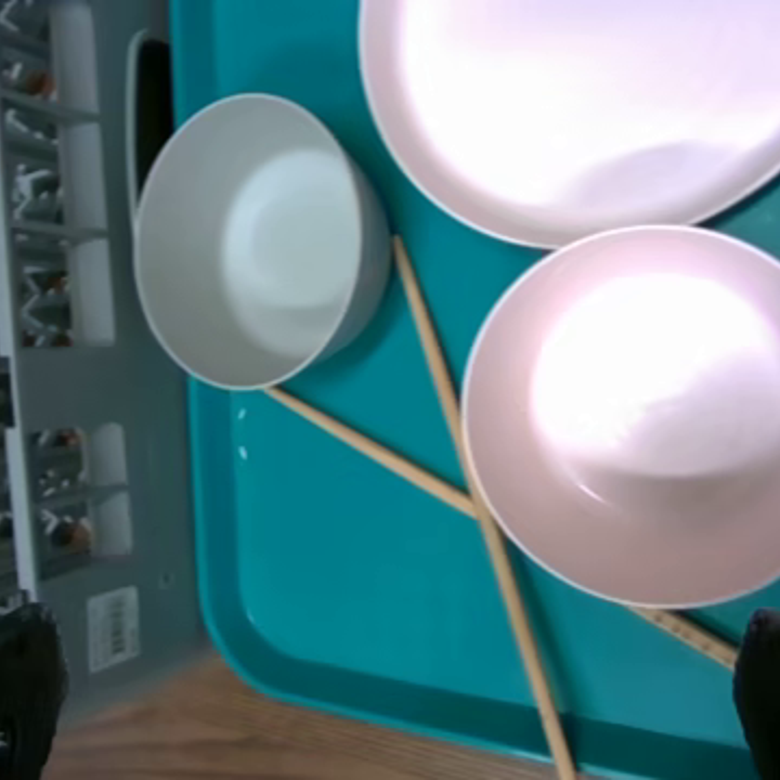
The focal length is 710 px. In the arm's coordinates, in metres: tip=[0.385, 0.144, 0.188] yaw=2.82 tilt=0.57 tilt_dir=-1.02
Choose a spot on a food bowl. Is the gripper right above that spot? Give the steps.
Food bowl: pixel (666, 414)
Going straight down, the gripper lands at: (622, 448)
Error right in the image ≈ 0.015 m
Error up in the image ≈ 0.013 m
Image right, in the arm's axes = (cos(yaw), sin(yaw)) = (cos(2.82), sin(2.82)) = (-0.949, 0.316)
Image up, in the arm's axes = (-sin(yaw), cos(yaw)) = (-0.316, -0.949)
Move = error right × image right + error up × image up = 0.015 × (-0.949, 0.316) + 0.013 × (-0.316, -0.949) = (-0.018, -0.008) m
Goal = tip + move = (0.385, 0.144) + (-0.018, -0.008) = (0.367, 0.136) m
Length of the move = √((-0.018)² + (-0.008)²) = 0.01970 m
Lined up (within 0.02 m)? 0.01970 < 0.02, so yes
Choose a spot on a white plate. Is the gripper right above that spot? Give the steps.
White plate: pixel (583, 118)
Going straight down, the gripper lands at: (622, 448)
Error right in the image ≈ -0.018 m
Error up in the image ≈ 0.124 m
Image right, in the arm's axes = (cos(yaw), sin(yaw)) = (cos(2.82), sin(2.82)) = (-0.949, 0.316)
Image up, in the arm's axes = (-sin(yaw), cos(yaw)) = (-0.316, -0.949)
Move = error right × image right + error up × image up = -0.018 × (-0.949, 0.316) + 0.124 × (-0.316, -0.949) = (-0.022, -0.123) m
Goal = tip + move = (0.385, 0.144) + (-0.022, -0.123) = (0.363, 0.021) m
Length of the move = √((-0.022)² + (-0.123)²) = 0.125 m
Lined up (within 0.02 m)? 0.125 ≥ 0.02, so no
